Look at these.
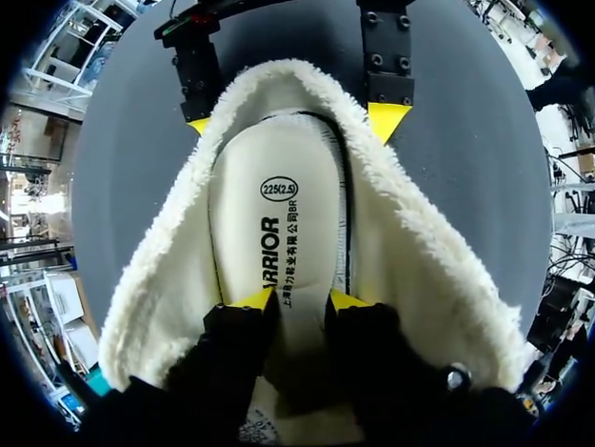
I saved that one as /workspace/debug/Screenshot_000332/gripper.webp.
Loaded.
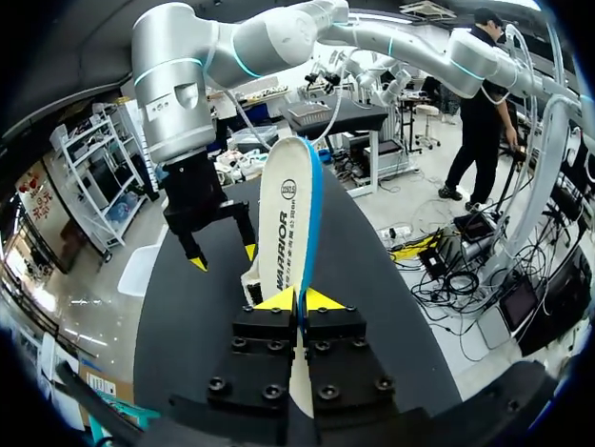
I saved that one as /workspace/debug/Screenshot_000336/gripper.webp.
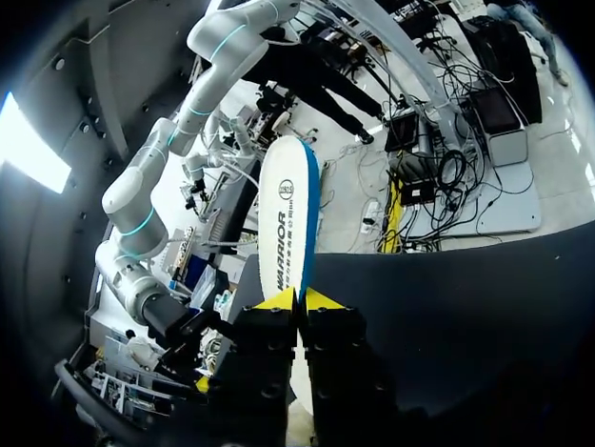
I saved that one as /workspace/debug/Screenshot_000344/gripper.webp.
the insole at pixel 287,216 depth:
115 millimeters.
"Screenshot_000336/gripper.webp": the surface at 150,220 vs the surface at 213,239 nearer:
The surface at 213,239.
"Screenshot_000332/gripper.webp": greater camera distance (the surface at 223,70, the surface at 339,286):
The surface at 223,70.
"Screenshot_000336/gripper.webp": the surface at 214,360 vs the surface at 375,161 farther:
The surface at 375,161.
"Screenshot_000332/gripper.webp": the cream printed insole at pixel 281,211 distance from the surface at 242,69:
116 millimeters.
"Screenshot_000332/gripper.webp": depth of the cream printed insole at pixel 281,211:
91 millimeters.
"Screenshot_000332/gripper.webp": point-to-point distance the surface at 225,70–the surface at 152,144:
88 millimeters.
